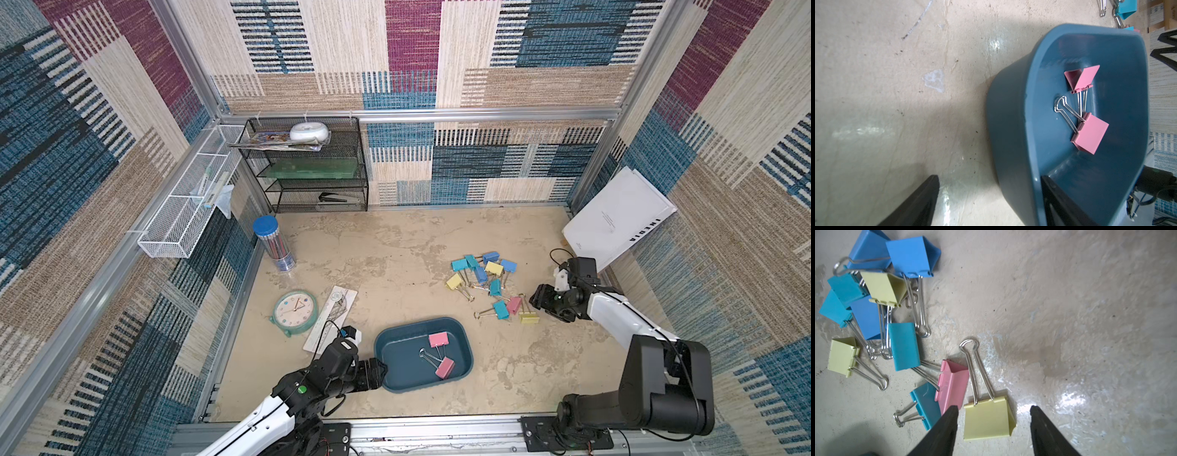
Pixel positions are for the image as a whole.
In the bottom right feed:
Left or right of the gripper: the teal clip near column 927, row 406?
That's left.
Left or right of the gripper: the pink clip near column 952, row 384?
That's left.
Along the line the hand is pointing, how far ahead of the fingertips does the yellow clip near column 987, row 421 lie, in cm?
Estimated 2.1 cm.
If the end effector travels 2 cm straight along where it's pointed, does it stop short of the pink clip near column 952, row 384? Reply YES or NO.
YES
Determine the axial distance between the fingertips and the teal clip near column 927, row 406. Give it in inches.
1.6 in ahead.
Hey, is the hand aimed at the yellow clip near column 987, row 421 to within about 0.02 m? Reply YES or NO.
NO
